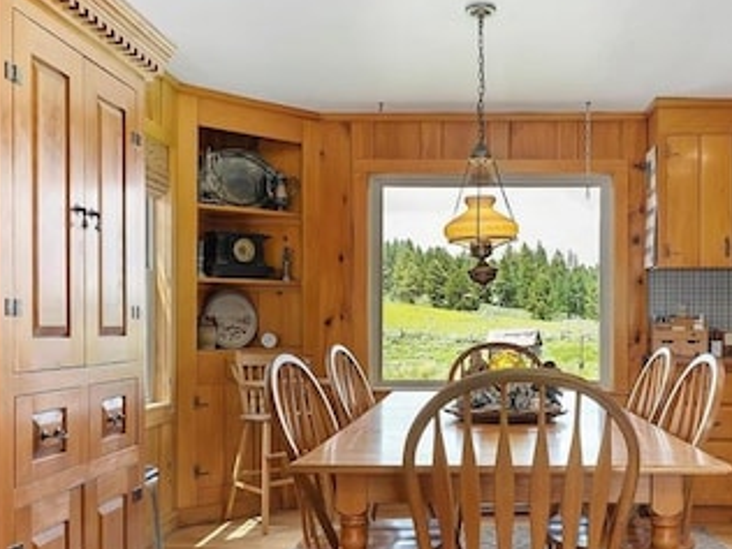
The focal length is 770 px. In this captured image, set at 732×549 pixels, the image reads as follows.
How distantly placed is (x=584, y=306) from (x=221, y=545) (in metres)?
2.57

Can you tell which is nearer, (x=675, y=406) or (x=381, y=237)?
(x=675, y=406)

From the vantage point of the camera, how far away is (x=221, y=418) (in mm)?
4566

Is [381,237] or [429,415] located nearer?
[429,415]

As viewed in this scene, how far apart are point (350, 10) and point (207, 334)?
7.25 feet

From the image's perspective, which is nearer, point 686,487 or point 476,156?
point 686,487

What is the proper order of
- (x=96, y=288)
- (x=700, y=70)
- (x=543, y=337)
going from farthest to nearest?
(x=543, y=337)
(x=700, y=70)
(x=96, y=288)

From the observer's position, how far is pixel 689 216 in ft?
14.0

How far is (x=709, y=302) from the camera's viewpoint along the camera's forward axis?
4.54 m

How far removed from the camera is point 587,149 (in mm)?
4720

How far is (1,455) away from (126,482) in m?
0.63

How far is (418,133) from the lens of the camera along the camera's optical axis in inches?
193

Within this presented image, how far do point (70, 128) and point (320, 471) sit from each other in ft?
3.51

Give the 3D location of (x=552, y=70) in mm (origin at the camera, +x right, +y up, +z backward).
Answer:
(980, 1061, -3951)

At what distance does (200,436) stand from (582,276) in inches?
98.7

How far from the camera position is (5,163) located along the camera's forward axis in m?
1.80

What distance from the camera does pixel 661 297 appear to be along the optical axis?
459 cm

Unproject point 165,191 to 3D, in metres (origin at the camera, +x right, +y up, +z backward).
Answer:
(-1.06, 0.44, -4.41)

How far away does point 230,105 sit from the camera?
15.4ft

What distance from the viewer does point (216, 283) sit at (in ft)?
15.4

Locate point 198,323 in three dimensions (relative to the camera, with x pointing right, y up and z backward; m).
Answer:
(-0.94, -0.29, -4.63)

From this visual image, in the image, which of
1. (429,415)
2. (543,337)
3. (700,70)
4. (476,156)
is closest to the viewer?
(429,415)

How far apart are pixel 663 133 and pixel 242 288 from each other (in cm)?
272
